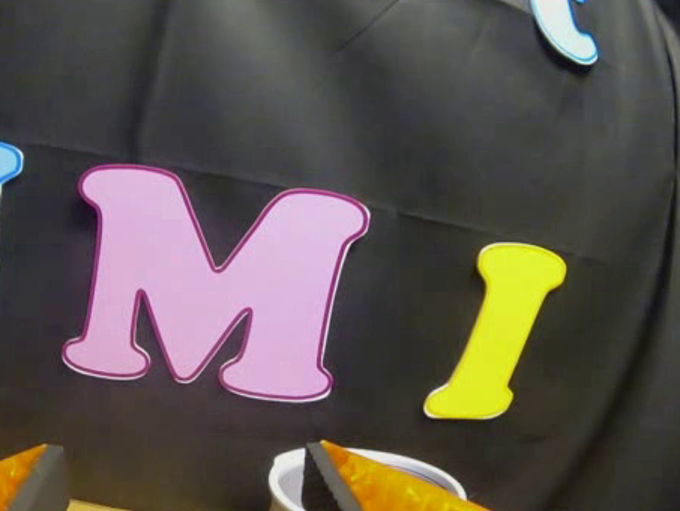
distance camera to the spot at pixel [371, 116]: 22.4 inches.
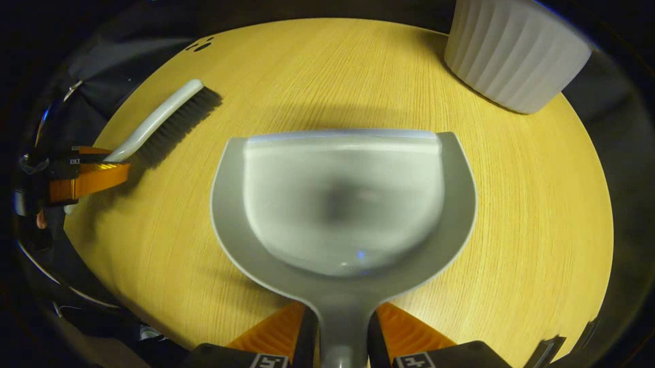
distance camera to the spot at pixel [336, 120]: 9.6 inches.
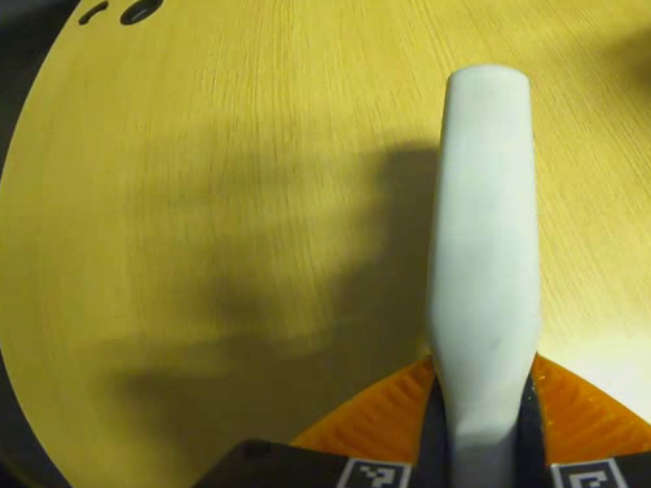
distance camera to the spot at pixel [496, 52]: 9.5 inches.
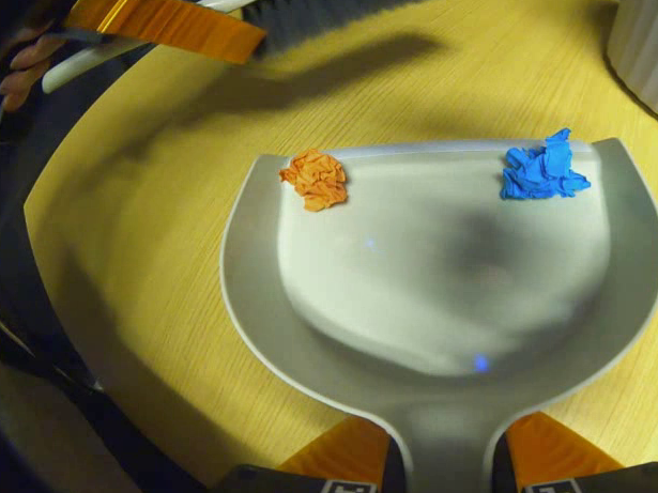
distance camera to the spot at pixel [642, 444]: 4.1 inches.
